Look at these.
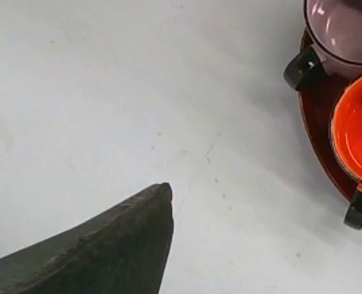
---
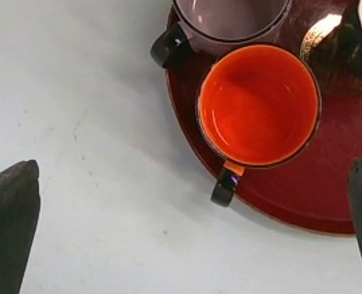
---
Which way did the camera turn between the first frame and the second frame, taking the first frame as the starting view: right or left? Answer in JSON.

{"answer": "right"}

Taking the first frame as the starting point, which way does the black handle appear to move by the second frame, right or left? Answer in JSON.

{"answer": "left"}

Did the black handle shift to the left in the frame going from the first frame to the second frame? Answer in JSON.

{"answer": "yes"}

